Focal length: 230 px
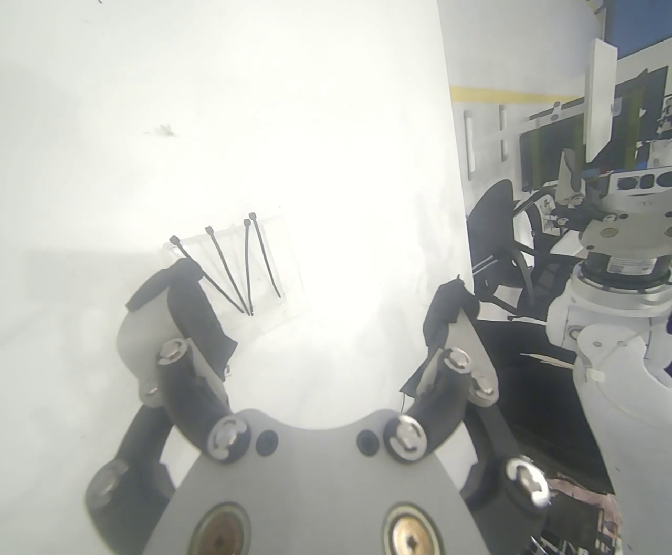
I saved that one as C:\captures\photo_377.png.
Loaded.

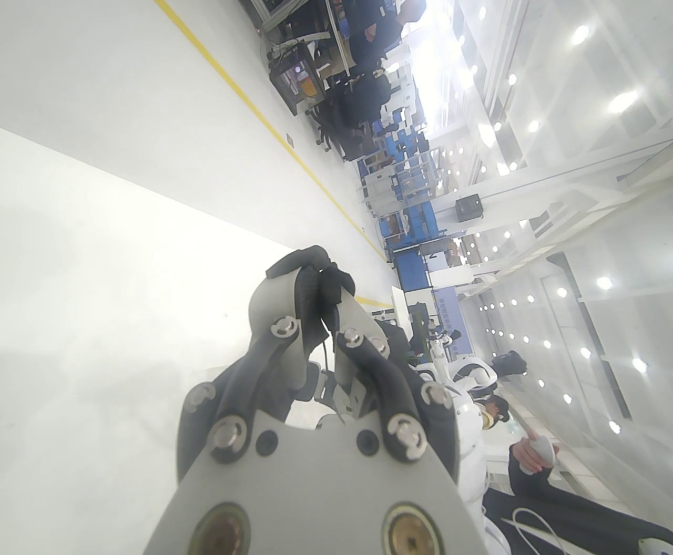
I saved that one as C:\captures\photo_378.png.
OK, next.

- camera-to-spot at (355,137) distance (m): 4.017
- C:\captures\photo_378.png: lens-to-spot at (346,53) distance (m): 2.461
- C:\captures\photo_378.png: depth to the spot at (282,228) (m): 2.071
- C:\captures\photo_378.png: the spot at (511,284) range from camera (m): 7.207
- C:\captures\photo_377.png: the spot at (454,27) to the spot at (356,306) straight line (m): 2.377
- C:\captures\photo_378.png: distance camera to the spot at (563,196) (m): 5.503
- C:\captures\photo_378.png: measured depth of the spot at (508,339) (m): 7.276
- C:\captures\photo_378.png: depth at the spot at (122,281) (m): 0.281
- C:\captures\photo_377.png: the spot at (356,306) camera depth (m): 0.318
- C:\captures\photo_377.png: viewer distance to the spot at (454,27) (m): 1.635
